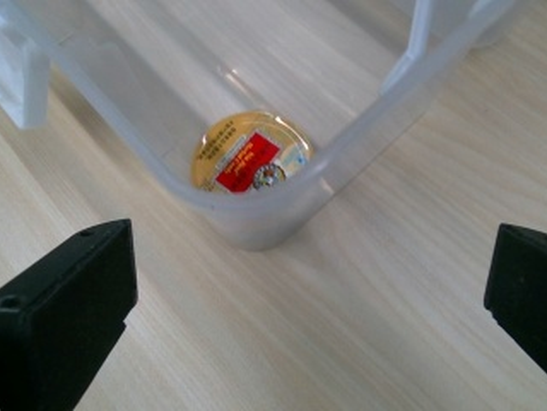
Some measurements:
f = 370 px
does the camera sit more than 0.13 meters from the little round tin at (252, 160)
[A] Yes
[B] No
A
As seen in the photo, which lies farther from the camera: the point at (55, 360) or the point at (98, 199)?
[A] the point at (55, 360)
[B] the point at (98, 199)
B
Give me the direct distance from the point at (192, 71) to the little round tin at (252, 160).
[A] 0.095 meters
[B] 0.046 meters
A
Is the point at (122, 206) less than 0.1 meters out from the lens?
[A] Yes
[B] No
B
